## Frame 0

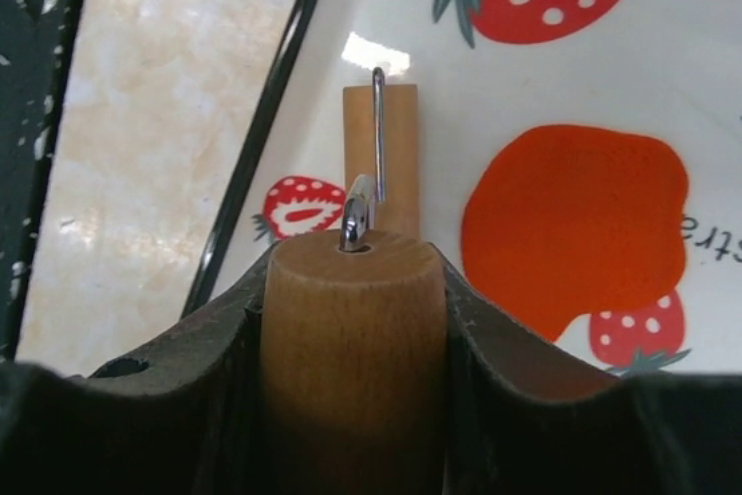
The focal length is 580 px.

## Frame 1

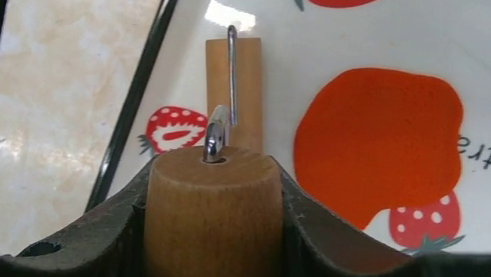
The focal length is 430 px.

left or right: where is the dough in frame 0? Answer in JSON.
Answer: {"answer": "right"}
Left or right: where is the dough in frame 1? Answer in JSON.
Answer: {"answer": "right"}
